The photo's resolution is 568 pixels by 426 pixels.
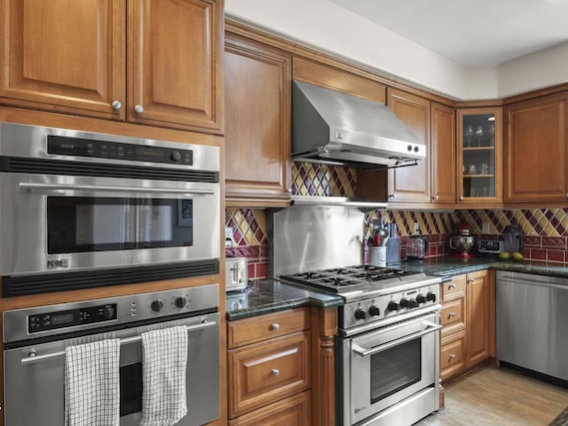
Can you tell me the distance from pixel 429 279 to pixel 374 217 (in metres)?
0.82

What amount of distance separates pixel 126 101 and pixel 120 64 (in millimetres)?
140

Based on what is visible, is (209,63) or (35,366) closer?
(35,366)

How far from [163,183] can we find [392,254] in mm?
2279

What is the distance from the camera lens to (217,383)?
1.60 meters

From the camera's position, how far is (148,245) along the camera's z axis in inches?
56.7

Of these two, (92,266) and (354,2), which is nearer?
(92,266)

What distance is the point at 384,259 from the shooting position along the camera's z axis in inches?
115

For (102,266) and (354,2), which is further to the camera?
(354,2)

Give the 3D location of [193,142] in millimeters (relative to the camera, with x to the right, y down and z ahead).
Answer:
(-398, -310, 1569)

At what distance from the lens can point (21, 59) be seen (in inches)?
46.9

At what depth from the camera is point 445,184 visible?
10.7 ft

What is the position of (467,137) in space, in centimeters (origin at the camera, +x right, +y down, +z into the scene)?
(172, -71, 341)

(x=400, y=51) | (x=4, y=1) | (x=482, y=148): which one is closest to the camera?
(x=4, y=1)

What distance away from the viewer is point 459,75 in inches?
131

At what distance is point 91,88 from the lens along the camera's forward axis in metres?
1.32

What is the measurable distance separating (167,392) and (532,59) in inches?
147

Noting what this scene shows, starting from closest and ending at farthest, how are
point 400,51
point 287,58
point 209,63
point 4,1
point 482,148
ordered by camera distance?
point 4,1 → point 209,63 → point 287,58 → point 400,51 → point 482,148

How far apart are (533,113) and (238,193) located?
2.79m

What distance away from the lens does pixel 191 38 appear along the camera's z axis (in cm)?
157

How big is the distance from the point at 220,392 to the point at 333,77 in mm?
2034

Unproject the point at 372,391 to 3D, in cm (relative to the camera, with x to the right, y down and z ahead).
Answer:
(51, 104, 210)

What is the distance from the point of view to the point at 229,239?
230cm
